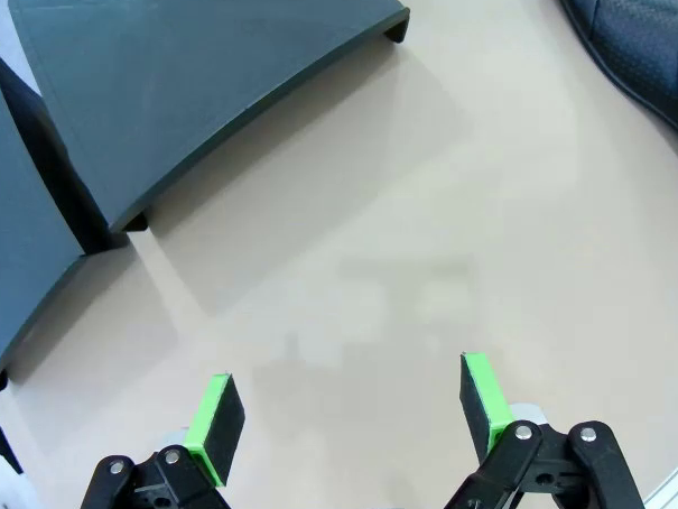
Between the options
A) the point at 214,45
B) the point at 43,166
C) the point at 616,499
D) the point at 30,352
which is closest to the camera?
the point at 616,499

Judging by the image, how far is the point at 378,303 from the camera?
243 mm

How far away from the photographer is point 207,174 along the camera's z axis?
0.891 ft

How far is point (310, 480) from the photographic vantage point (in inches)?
9.35

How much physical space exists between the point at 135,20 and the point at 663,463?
467 mm

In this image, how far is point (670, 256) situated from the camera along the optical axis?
0.21 metres

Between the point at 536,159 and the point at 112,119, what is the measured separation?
0.26m

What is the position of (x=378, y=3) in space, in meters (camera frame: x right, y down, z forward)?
(0.021, -0.140, 0.197)

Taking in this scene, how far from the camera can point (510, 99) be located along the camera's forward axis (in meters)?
0.24

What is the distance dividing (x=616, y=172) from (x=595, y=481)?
22.9 cm

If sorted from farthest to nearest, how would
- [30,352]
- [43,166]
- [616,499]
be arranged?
[30,352]
[43,166]
[616,499]

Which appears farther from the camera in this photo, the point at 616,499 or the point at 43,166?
the point at 43,166

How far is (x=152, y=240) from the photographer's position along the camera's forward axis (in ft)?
0.90

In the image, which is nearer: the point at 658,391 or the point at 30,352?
the point at 658,391

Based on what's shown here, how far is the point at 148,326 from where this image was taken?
267 mm

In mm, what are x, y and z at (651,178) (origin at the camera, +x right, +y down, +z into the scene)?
(217, -53, 220)

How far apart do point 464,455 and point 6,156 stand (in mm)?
366

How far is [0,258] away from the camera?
21.3 cm

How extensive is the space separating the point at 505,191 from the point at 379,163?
8.2cm

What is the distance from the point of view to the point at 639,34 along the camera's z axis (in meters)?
0.19

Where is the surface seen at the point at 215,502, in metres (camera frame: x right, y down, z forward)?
(-0.029, 0.057, 0.079)

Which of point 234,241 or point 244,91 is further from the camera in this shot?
point 234,241

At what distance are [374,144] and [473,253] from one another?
0.305 ft
